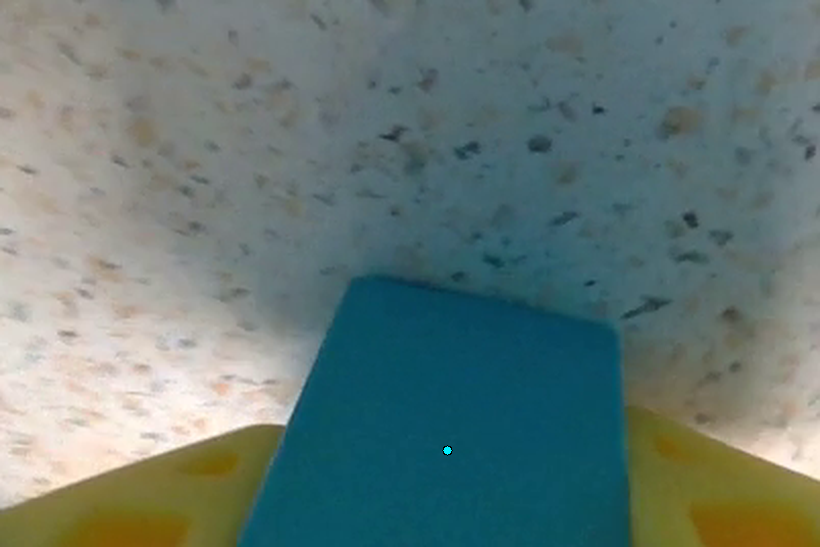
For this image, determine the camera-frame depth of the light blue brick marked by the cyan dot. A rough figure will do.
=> 7 centimetres
